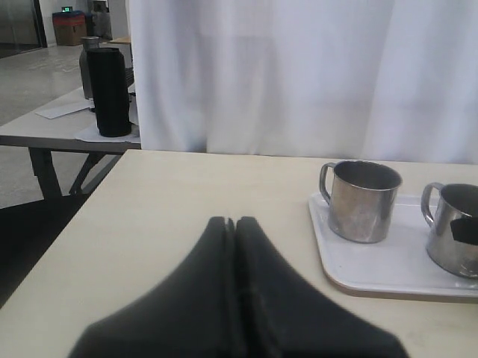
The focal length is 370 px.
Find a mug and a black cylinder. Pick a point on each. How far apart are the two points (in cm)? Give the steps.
Mug: at (361, 201), depth ≈ 47.6 cm
Black cylinder: at (105, 61), depth ≈ 80.2 cm
Offset across the image ≈ 51.9 cm
Depth offset = 80.2 - 47.6 = 32.6 cm
Total distance = √(offset across the image² + depth offset²) = √(51.9² + 32.6²) = 61.3 cm
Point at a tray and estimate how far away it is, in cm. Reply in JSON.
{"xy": [396, 265], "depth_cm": 46.2}
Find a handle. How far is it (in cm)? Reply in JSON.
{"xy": [423, 201], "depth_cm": 51.6}
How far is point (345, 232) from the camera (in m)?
0.51
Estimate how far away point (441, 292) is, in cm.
41.6
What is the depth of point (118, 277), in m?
0.44
